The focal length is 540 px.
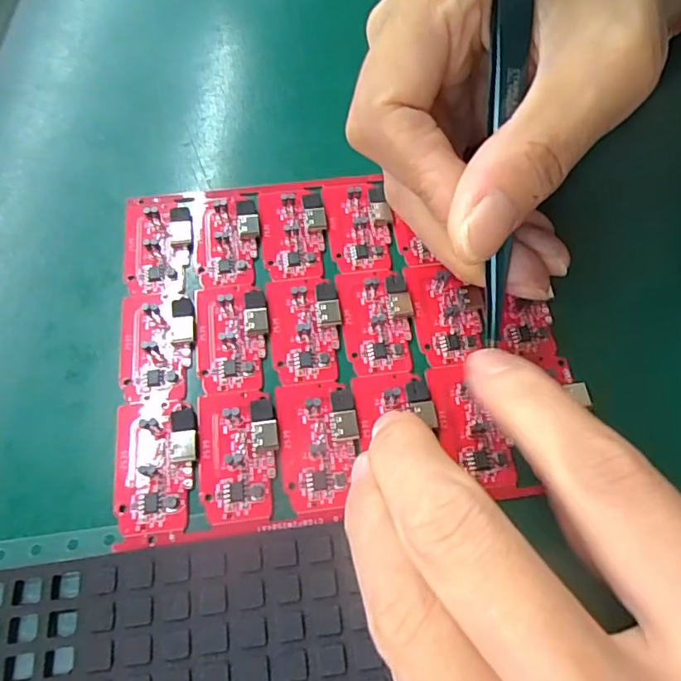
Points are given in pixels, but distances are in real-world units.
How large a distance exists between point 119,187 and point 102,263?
3.1 cm

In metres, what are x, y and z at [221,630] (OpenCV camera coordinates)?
(-0.028, 0.069, 0.129)

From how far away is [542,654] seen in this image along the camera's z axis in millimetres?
78

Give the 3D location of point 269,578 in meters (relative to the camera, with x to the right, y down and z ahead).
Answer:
(-0.018, 0.059, 0.135)

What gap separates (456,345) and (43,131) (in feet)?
0.553

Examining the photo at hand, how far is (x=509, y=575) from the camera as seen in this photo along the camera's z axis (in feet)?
0.278

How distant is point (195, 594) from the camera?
13.3 centimetres

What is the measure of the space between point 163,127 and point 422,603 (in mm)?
185

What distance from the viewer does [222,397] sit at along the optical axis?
157mm

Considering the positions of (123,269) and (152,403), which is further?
(123,269)

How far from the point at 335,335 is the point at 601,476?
0.087m

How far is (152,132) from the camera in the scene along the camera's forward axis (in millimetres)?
201

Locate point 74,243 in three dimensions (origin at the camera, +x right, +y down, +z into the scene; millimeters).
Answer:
(-88, -32, 180)

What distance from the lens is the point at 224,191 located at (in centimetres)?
18.9

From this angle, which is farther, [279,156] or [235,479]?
[279,156]

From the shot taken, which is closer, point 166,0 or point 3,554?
point 3,554

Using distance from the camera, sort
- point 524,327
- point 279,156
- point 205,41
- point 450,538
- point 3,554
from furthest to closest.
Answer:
point 205,41 > point 279,156 > point 524,327 > point 3,554 > point 450,538

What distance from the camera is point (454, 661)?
87mm

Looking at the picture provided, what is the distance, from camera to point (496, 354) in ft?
0.455

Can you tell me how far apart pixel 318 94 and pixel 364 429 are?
0.139 meters

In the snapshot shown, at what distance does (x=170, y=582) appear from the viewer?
134mm

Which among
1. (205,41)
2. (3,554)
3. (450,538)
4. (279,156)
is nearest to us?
(450,538)
